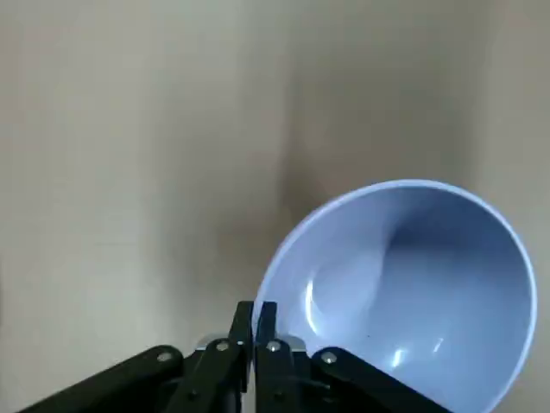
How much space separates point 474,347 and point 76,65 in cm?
30.0

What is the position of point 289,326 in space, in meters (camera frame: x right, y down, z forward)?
(0.008, 0.065, 0.181)

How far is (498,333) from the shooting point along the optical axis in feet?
0.544

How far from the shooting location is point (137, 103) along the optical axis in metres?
0.233

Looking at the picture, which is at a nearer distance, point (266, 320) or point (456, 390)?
point (266, 320)

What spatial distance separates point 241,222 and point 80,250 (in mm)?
118

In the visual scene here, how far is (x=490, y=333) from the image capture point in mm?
168

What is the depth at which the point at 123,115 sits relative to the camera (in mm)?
233

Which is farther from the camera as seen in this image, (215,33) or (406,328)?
(215,33)

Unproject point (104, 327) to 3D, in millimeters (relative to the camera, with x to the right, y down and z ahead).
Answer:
(-127, 90, 247)

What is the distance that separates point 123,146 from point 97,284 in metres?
0.103

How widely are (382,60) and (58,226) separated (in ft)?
0.851

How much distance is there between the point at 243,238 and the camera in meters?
0.242

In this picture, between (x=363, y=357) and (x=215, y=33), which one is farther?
(x=215, y=33)

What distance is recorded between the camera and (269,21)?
0.756 feet

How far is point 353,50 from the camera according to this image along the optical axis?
23.4 cm

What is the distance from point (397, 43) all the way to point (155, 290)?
247 millimetres

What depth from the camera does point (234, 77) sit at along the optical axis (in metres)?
0.233

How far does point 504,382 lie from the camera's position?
15.8cm

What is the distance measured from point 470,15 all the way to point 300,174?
16.3 centimetres

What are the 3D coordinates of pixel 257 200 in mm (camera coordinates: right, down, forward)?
(-12, -4, 241)

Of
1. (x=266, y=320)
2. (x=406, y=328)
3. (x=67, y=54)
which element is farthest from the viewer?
(x=67, y=54)

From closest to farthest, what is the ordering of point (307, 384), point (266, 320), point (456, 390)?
point (307, 384), point (266, 320), point (456, 390)
